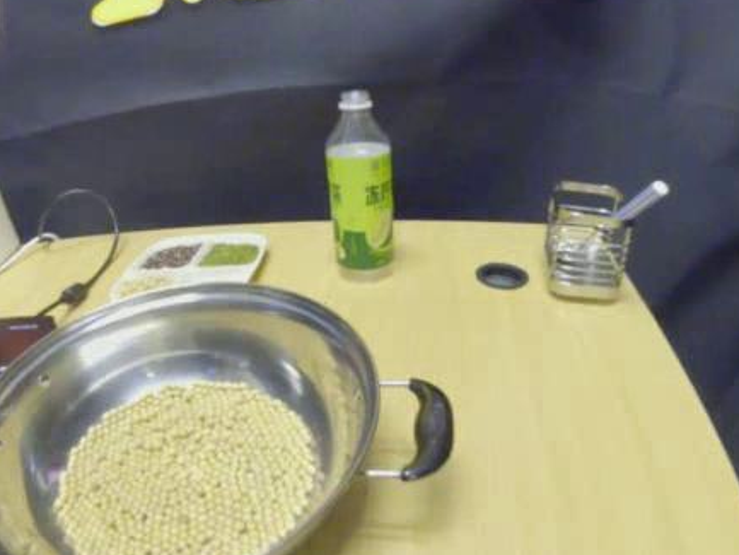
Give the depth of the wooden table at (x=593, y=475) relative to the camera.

0.321 m

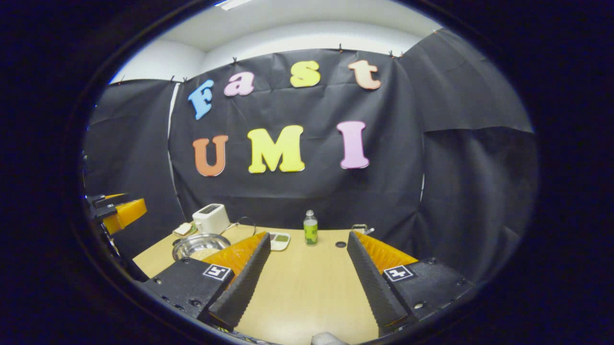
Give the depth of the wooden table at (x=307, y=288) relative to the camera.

0.402 m

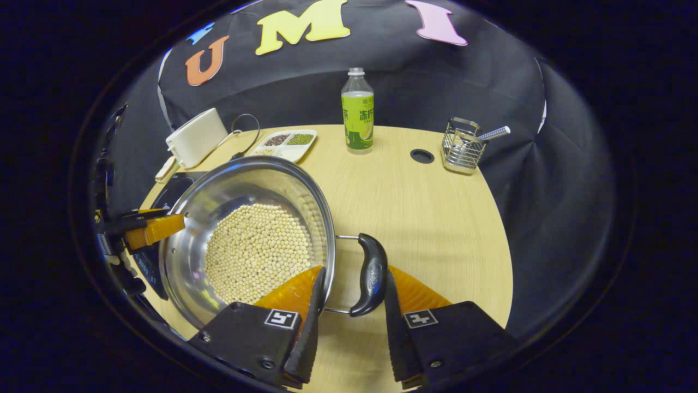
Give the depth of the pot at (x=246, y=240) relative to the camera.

0.212 m

